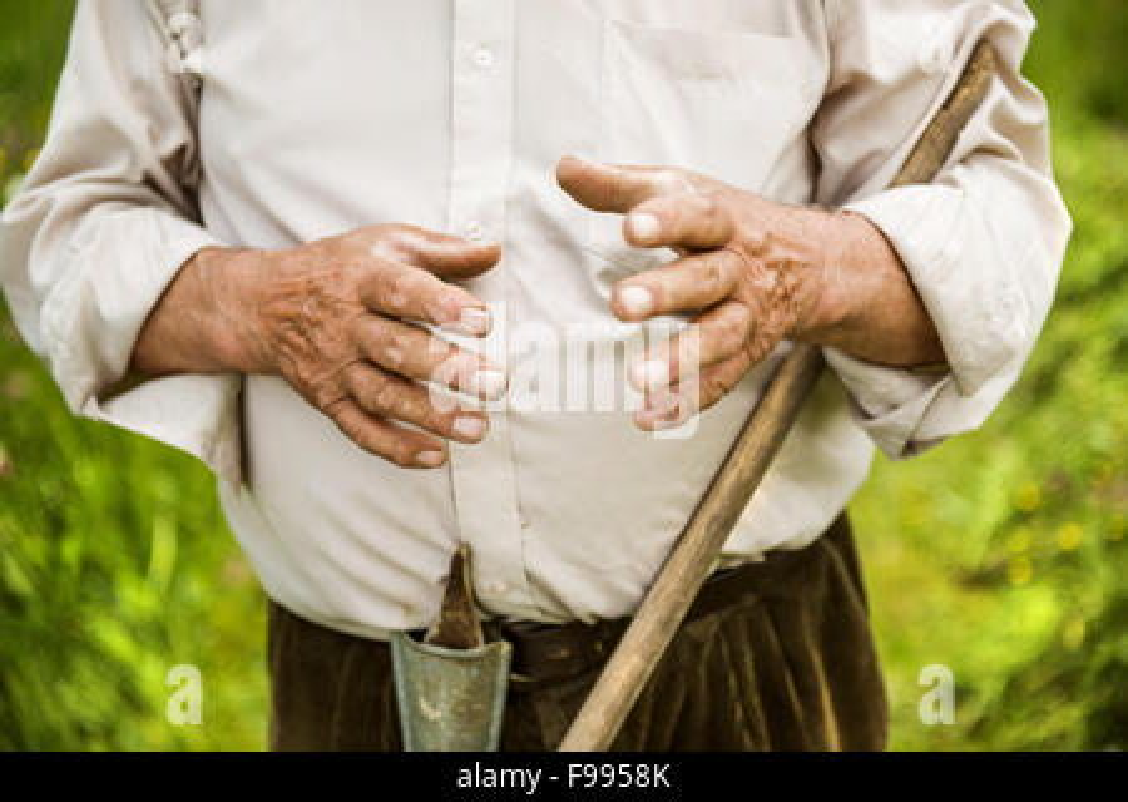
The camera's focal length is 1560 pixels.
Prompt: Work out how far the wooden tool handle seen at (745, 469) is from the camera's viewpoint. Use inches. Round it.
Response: Estimated at 35 in.

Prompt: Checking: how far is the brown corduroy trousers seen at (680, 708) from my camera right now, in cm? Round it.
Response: 100 cm from the camera.

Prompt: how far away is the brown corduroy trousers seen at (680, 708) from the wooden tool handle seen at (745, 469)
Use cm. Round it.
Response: About 19 cm apart.

